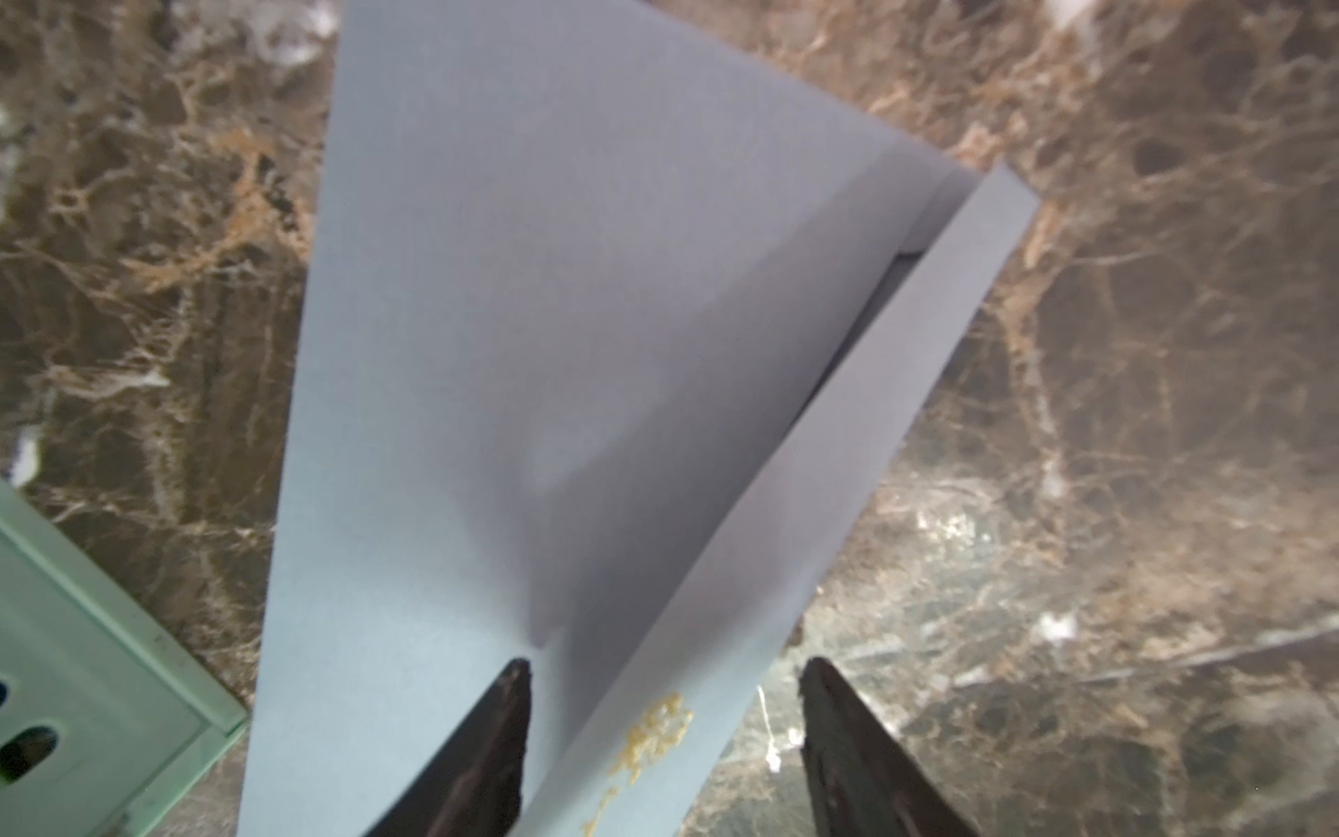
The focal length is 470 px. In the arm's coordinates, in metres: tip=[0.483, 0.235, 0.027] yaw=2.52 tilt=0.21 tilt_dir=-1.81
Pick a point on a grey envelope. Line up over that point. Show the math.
Grey envelope: at (621, 234)
Spot straight below the gripper: (667, 687)
Offset right in the image ≈ -0.009 m
Offset up in the image ≈ 0.081 m
Image right, in the arm's axes = (cos(yaw), sin(yaw)) = (cos(2.52), sin(2.52)) = (-0.813, 0.582)
Image up, in the arm's axes = (-sin(yaw), cos(yaw)) = (-0.582, -0.813)
Move = offset right * image right + offset up * image up = -0.009 * (-0.813, 0.582) + 0.081 * (-0.582, -0.813) = (-0.040, -0.071) m
Goal = tip + move = (0.483, 0.235) + (-0.040, -0.071) = (0.443, 0.164) m
Length of the move = sqrt((-0.040)^2 + (-0.071)^2) = 0.081 m
Already lined up (within 0.02 m)? 0.081 >= 0.02, so no
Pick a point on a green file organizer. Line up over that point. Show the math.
Green file organizer: at (118, 722)
Spot straight below the gripper: (667, 687)
Offset right in the image ≈ -0.116 m
Offset up in the image ≈ -0.011 m
Image right, in the arm's axes = (cos(yaw), sin(yaw)) = (cos(2.52), sin(2.52)) = (-0.813, 0.582)
Image up, in the arm's axes = (-sin(yaw), cos(yaw)) = (-0.582, -0.813)
Move = offset right * image right + offset up * image up = -0.116 * (-0.813, 0.582) + (-0.011) * (-0.582, -0.813) = (0.101, -0.059) m
Goal = tip + move = (0.483, 0.235) + (0.101, -0.059) = (0.584, 0.176) m
Length of the move = sqrt(0.101^2 + (-0.059)^2) = 0.117 m
Already lined up (within 0.02 m)? 0.117 >= 0.02, so no
